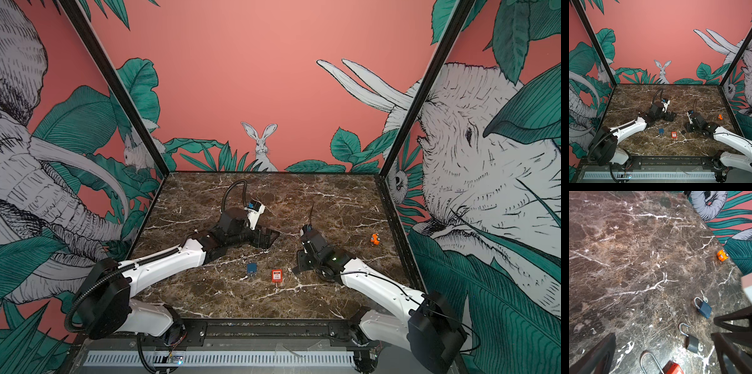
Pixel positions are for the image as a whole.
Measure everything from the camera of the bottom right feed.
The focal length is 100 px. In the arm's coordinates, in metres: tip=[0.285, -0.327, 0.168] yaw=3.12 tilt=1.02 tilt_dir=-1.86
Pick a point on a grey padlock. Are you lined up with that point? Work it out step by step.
Grey padlock: pixel (692, 342)
Spot straight below the gripper: (634, 339)
Gap right in the image ~ 0.137 m
Gap up in the image ~ -0.009 m
Image right, in the arm's axes = (cos(yaw), sin(yaw)) = (cos(3.12), sin(3.12)) = (-1.000, 0.022)
Image up, in the arm's axes = (-sin(yaw), cos(yaw)) = (-0.022, -1.000)
Move = gap right * image right + gap up * image up = 0.137 * (-1.000, 0.022) + (-0.009) * (-0.022, -1.000) = (-0.137, 0.012) m
Goal = tip + move = (0.285, -0.327) + (-0.137, 0.012) = (0.148, -0.315) m
Distance to move = sqrt((-0.137)**2 + 0.012**2) = 0.138 m
Lined up (within 0.02 m)? 0.138 >= 0.02, so no
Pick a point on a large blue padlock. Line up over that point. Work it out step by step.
Large blue padlock: pixel (704, 308)
Spot straight below the gripper: (634, 339)
Gap right in the image ~ 0.190 m
Gap up in the image ~ 0.072 m
Image right, in the arm's axes = (cos(yaw), sin(yaw)) = (cos(3.12), sin(3.12)) = (-1.000, 0.022)
Image up, in the arm's axes = (-sin(yaw), cos(yaw)) = (-0.022, -1.000)
Move = gap right * image right + gap up * image up = 0.190 * (-1.000, 0.022) + 0.072 * (-0.022, -1.000) = (-0.192, -0.068) m
Goal = tip + move = (0.285, -0.327) + (-0.192, -0.068) = (0.093, -0.395) m
Distance to move = sqrt((-0.192)**2 + (-0.068)**2) = 0.204 m
Lined up already (within 0.02 m)? 0.204 >= 0.02, so no
